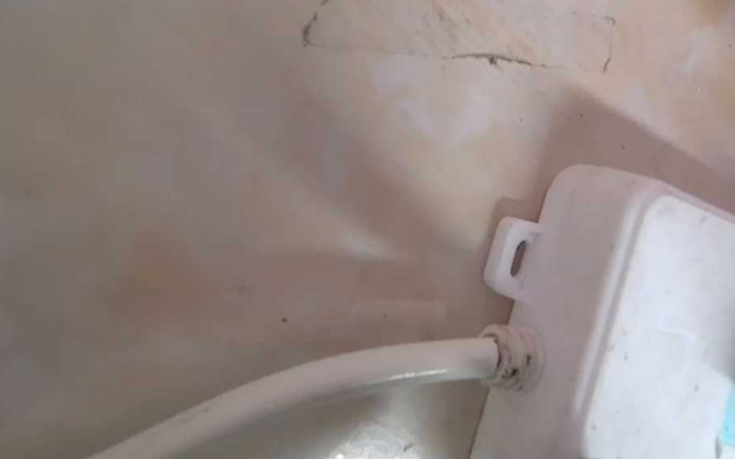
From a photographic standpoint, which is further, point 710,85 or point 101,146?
point 710,85

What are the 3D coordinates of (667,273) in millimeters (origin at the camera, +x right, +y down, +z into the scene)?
(56, 8, 92)

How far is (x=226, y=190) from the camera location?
9.8 cm

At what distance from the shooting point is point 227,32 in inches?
3.67

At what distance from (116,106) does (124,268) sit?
0.023 metres

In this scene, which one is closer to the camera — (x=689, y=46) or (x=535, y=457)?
(x=535, y=457)

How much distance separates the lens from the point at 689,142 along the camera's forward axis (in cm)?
12.8

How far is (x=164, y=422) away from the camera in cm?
9.9

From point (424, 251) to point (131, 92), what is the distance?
5.5 cm

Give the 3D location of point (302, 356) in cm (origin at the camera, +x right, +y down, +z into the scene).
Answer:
(-1.0, 2.1, 10.7)

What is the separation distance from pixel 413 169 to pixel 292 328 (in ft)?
0.114

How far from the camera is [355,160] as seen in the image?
103mm

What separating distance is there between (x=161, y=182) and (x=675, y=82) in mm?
115

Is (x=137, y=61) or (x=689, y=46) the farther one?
(x=689, y=46)

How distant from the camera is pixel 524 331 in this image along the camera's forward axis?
105 mm

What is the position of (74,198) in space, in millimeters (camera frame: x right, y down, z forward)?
(-40, -5, 92)

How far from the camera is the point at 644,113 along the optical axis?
121 mm

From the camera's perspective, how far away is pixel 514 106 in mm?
110

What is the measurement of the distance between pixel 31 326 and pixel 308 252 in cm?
3.9

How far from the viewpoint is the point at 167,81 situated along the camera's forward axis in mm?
92

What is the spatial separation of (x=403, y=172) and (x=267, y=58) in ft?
0.099
